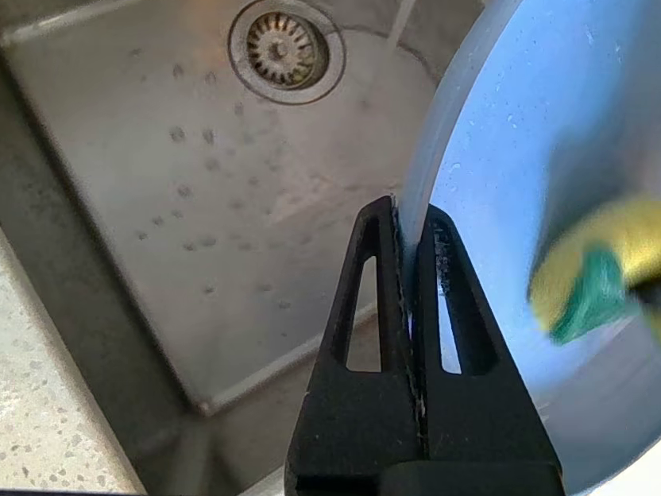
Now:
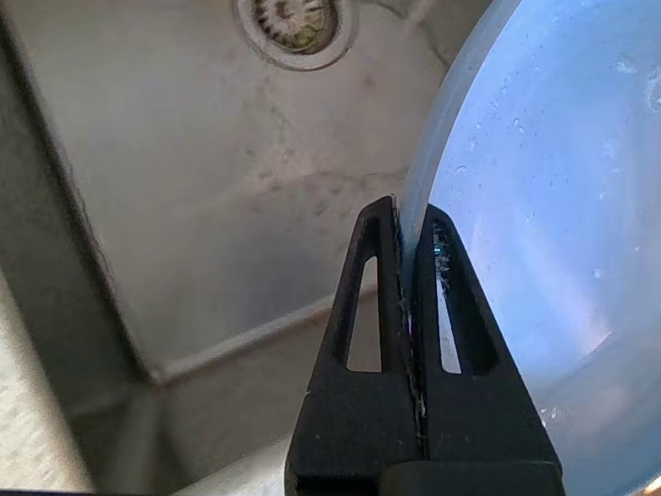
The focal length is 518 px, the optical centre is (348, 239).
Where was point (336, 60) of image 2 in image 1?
[332, 89]
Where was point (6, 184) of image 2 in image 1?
[47, 245]
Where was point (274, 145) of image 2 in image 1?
[285, 176]
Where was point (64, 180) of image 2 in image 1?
[99, 237]
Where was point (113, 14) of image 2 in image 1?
[123, 83]
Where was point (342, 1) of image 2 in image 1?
[329, 34]
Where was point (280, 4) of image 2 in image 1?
[273, 47]
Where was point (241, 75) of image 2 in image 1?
[245, 118]
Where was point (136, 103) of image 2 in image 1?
[154, 159]
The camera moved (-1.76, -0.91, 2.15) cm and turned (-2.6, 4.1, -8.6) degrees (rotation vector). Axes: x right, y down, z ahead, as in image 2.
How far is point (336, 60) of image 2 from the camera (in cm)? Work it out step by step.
Same point in image 1: (332, 89)
Lens distortion: small
Without the rotation = (332, 89) rotated by (2.6, -4.1, 8.6) degrees = (319, 59)
Parallax in x = 319 − 336 = -17 px
Pixels from centre = 319 − 348 = -29 px
Depth = (focal length × move right − pixels from centre × move ahead) / parallax = (518 × (-1.76) − (-29) × 2.15) / (-17) = (-911.68 − (-62.35)) / (-17) = -849.33 / (-17) = 50.0 cm
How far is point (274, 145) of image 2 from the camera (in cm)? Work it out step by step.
Same point in image 1: (285, 176)
Lens distortion: small
Without the rotation = (285, 176) rotated by (2.6, -4.1, 8.6) degrees = (259, 140)
Parallax in x = 259 − 274 = -15 px
Pixels from centre = 259 − 348 = -89 px
Depth = (focal length × move right − pixels from centre × move ahead) / parallax = (518 × (-1.76) − (-89) × 2.15) / (-15) = (-911.68 − (-191.35)) / (-15) = -720.33 / (-15) = 48.0 cm
